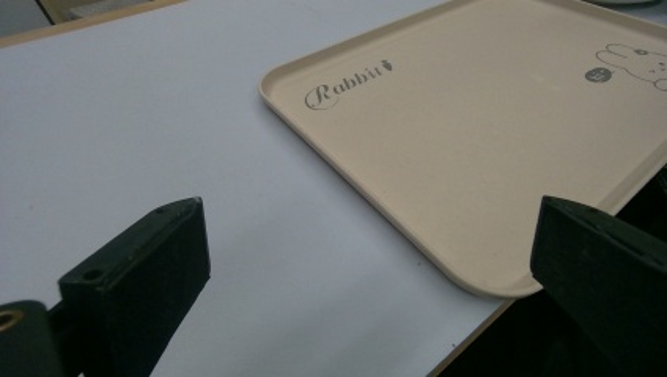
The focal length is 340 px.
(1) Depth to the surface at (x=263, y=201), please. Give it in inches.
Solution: 8.9 inches
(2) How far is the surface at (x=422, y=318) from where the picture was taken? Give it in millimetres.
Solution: 173 millimetres
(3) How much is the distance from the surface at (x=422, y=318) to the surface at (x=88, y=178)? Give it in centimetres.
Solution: 24.4 centimetres
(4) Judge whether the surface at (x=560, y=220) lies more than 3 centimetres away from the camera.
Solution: Yes
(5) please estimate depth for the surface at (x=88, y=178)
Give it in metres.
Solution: 0.244 metres
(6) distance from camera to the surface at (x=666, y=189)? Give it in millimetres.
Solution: 227 millimetres
